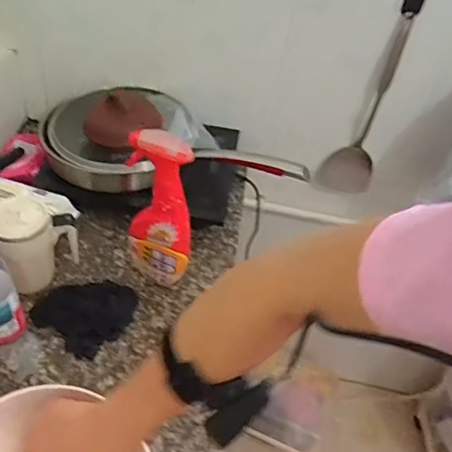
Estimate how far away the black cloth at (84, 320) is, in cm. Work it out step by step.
Edges: (128, 286), (73, 355)
Real size ≈ 13.6 cm
Size in the image = √((128 − 73)² + (355 − 286)²) = 88 px
Focal length ≈ 500 px
Distance = focal length × real size ÷ size in the image = 500 × 13.6 ÷ 88 = 77.3 cm
